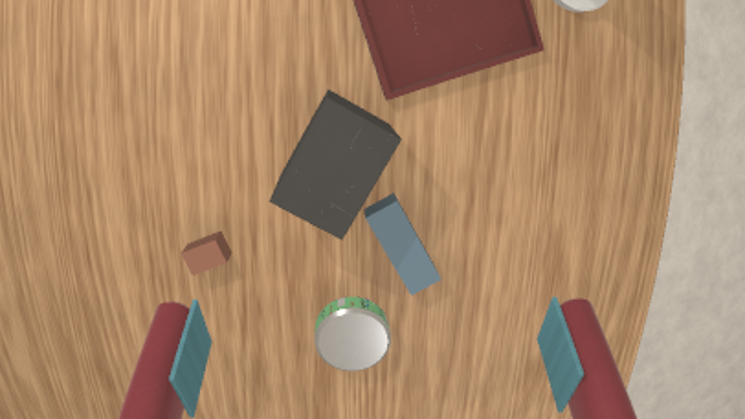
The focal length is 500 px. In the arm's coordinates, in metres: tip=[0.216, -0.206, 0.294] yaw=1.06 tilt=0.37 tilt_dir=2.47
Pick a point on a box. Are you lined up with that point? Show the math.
Box: at (334, 164)
Going straight down, the gripper lands at: (347, 148)
Offset right in the picture ≈ -0.011 m
Offset up in the picture ≈ -0.013 m
Picture right, in the arm's axes = (cos(yaw), sin(yaw)) = (cos(1.06), sin(1.06)) = (0.489, 0.872)
Picture up, in the arm's axes = (-sin(yaw), cos(yaw)) = (-0.872, 0.489)
Move = offset right · picture right + offset up · picture up = -0.011 · (0.489, 0.872) + (-0.013) · (-0.872, 0.489) = (0.006, -0.016) m
New position = tip + move = (0.216, -0.206) + (0.006, -0.016) = (0.222, -0.222) m
Length of the move = √(0.006² + (-0.016)²) = 0.017 m
Lined up (within 0.02 m)? 0.017 < 0.02, so yes
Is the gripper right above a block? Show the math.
Block: at (400, 243)
Going straight down, the gripper lands at: (347, 148)
Offset right in the picture ≈ 0.055 m
Offset up in the picture ≈ -0.113 m
Picture right, in the arm's axes = (cos(yaw), sin(yaw)) = (cos(1.06), sin(1.06)) = (0.489, 0.872)
Picture up, in the arm's axes = (-sin(yaw), cos(yaw)) = (-0.872, 0.489)
Move = offset right · picture right + offset up · picture up = 0.055 · (0.489, 0.872) + (-0.113) · (-0.872, 0.489) = (0.125, -0.007) m
New position = tip + move = (0.216, -0.206) + (0.125, -0.007) = (0.341, -0.213) m
Length of the move = √(0.125² + (-0.007)²) = 0.125 m
Lined up (within 0.02 m)? 0.125 ≥ 0.02, so no
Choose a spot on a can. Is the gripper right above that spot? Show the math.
Can: at (353, 333)
Going straight down, the gripper lands at: (347, 148)
Offset right in the picture ≈ 0.005 m
Offset up in the picture ≈ -0.217 m
Picture right, in the arm's axes = (cos(yaw), sin(yaw)) = (cos(1.06), sin(1.06)) = (0.489, 0.872)
Picture up, in the arm's axes = (-sin(yaw), cos(yaw)) = (-0.872, 0.489)
Move = offset right · picture right + offset up · picture up = 0.005 · (0.489, 0.872) + (-0.217) · (-0.872, 0.489) = (0.192, -0.102) m
New position = tip + move = (0.216, -0.206) + (0.192, -0.102) = (0.408, -0.308) m
Length of the move = √(0.192² + (-0.102)²) = 0.217 m
Lined up (within 0.02 m)? 0.217 ≥ 0.02, so no
